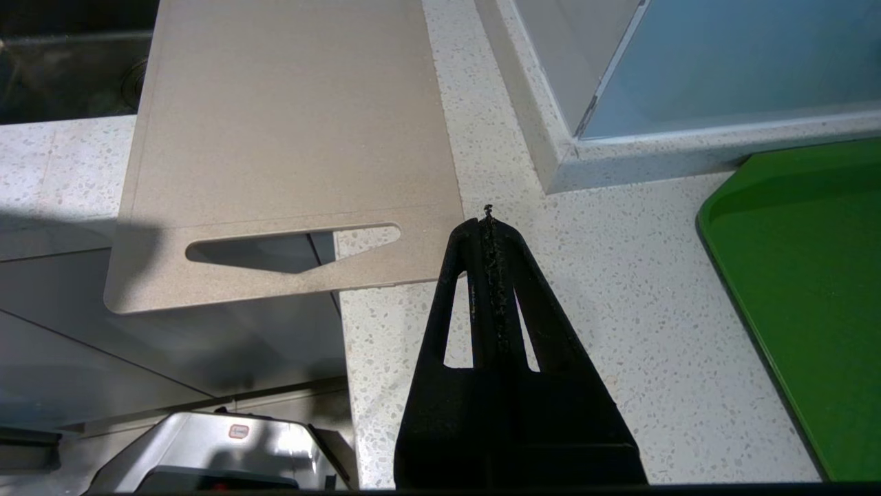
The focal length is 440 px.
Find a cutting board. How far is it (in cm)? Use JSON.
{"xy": [292, 142], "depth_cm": 36.1}
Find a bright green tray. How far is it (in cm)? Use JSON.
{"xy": [790, 215], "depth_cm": 37.1}
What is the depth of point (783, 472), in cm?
27.6
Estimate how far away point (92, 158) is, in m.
0.344
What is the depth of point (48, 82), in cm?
63.3
